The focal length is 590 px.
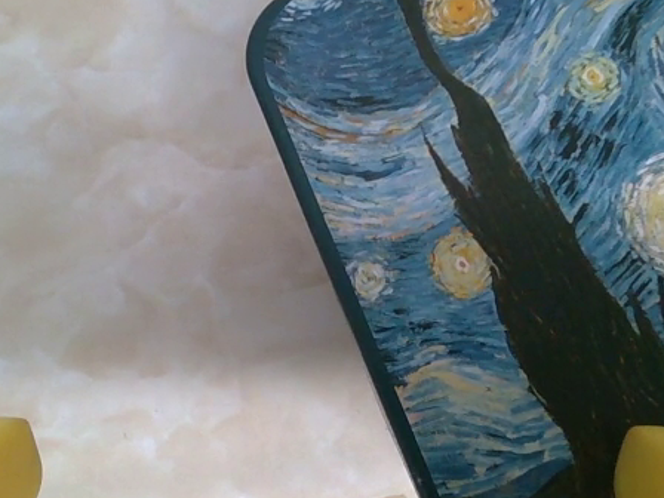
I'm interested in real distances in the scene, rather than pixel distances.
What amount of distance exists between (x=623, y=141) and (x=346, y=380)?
0.103 meters

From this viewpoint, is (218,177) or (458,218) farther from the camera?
(218,177)

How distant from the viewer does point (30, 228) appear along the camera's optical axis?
185 millimetres

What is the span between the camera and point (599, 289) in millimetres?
98

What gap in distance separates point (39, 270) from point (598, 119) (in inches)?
6.46

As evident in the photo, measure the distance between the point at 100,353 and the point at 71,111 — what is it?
0.079m

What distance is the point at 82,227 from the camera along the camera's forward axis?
184 millimetres

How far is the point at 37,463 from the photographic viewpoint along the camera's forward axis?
9.4 centimetres

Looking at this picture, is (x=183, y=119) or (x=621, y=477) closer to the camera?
(x=621, y=477)

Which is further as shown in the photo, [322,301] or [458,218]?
[322,301]

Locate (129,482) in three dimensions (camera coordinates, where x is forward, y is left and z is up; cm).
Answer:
(17.3, 6.0, -6.9)

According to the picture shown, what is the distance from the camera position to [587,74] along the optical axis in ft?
0.339

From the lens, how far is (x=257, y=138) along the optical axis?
18.4cm

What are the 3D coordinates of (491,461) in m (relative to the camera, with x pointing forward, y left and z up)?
(0.094, -0.025, -0.034)

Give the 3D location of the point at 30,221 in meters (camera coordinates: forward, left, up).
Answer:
(0.185, 0.097, 0.009)

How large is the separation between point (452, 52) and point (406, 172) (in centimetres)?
2.4

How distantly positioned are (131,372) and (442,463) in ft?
0.376

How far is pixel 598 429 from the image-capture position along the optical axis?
3.73 inches

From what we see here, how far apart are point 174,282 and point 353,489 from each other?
8.1 centimetres

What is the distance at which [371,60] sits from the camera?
0.345 feet

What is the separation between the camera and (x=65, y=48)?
0.192 m
